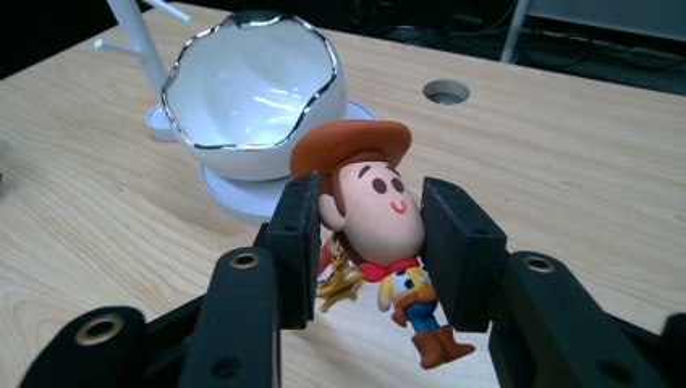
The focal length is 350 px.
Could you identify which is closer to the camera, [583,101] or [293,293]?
[293,293]

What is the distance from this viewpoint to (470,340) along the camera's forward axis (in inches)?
8.25

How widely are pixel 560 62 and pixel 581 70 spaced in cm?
9.6

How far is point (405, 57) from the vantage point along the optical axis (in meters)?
0.438

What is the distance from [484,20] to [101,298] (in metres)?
2.087

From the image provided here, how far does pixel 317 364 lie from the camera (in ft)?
0.678

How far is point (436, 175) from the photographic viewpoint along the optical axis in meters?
0.300

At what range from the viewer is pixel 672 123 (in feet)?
1.067

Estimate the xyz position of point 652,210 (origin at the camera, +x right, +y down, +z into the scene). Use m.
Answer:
(0.233, 0.013, 0.262)

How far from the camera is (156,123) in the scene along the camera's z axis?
35.7 centimetres

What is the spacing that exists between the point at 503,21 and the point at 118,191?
1904mm

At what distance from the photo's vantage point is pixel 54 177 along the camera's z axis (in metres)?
0.335

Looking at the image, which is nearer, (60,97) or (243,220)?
(243,220)

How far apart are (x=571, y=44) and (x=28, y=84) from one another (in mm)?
2050

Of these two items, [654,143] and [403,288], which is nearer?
[403,288]

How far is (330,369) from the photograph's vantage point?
204 mm

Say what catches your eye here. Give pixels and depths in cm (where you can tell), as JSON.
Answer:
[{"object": "white egg-shaped bowl", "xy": [249, 92], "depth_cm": 32.1}, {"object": "gold charm", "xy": [340, 280]}]

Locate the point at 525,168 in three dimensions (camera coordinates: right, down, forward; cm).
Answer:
(15.6, -2.1, 29.8)
